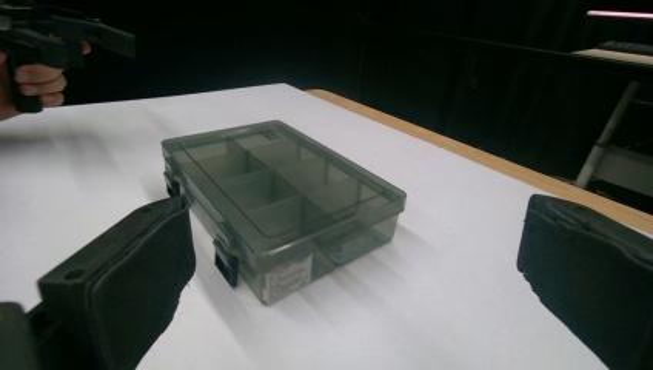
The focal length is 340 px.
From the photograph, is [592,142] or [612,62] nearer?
[612,62]

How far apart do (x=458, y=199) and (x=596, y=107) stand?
5.895 ft

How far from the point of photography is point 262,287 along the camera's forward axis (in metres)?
0.21

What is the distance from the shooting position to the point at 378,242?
10.86 inches

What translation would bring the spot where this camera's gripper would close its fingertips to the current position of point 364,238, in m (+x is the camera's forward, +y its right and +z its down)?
(0.146, 0.021, 0.035)

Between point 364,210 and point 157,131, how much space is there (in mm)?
343

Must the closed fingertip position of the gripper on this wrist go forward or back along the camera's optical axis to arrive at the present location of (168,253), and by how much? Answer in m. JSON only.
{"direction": "back", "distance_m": 0.039}

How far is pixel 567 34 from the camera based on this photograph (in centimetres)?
155.3

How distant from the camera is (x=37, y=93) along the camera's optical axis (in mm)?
368

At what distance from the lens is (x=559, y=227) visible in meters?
0.07

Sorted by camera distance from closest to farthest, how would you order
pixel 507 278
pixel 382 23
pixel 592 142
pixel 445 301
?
pixel 445 301
pixel 507 278
pixel 382 23
pixel 592 142

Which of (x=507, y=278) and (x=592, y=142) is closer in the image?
(x=507, y=278)

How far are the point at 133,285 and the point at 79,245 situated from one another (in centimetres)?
24.7

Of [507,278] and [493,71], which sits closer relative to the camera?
[507,278]

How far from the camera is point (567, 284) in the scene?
74 millimetres

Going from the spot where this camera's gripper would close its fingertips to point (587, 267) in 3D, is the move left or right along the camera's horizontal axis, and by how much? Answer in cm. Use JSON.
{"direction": "right", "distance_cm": 4.6}

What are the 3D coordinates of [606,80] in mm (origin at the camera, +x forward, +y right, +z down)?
(1578, 1330, -493)

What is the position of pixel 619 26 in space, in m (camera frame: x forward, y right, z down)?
(1.422, 1.254, -0.673)

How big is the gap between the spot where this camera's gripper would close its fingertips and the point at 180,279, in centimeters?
5.7

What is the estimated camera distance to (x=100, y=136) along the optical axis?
42.6 centimetres

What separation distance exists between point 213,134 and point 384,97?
1516 millimetres

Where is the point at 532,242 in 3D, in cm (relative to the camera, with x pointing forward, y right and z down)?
(8.3, 5.1, 1.4)

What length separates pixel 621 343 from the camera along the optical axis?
6.4 cm

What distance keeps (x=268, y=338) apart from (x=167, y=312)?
143mm

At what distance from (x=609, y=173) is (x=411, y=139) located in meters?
1.37

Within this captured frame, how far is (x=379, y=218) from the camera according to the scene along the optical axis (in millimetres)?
253

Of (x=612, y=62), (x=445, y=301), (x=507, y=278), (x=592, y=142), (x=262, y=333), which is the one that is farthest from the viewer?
(x=592, y=142)
